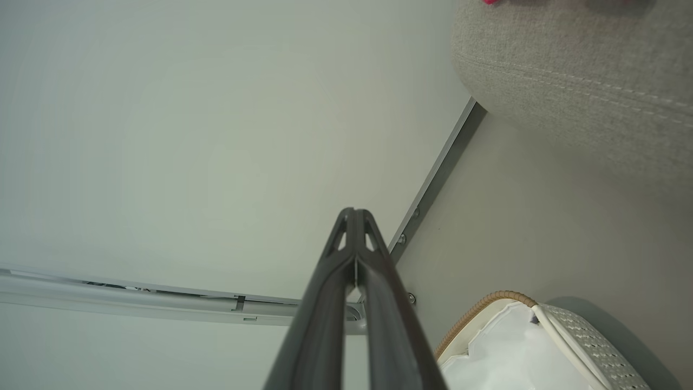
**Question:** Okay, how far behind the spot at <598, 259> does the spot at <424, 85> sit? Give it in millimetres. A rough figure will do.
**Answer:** approximately 211 millimetres

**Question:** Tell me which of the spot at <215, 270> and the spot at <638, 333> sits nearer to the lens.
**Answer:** the spot at <638, 333>

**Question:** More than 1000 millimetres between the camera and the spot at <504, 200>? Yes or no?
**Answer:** no

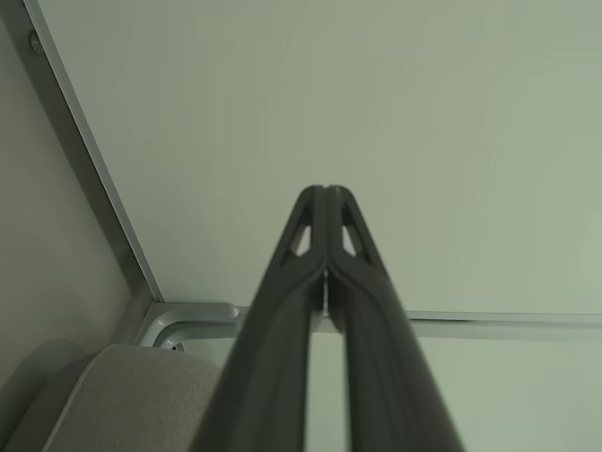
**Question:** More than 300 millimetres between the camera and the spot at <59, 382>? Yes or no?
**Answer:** yes

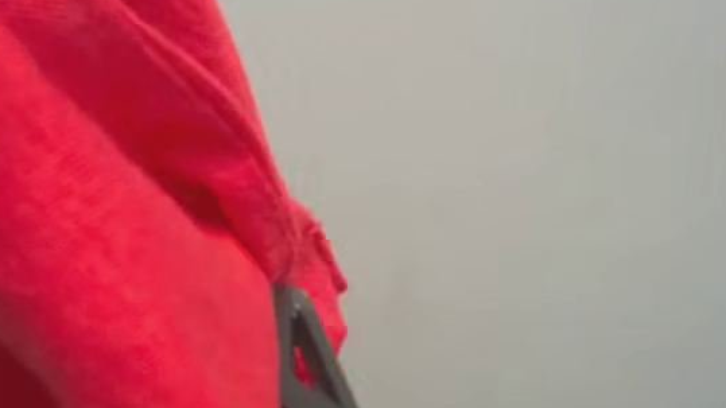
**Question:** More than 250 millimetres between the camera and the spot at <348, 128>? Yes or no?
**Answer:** yes

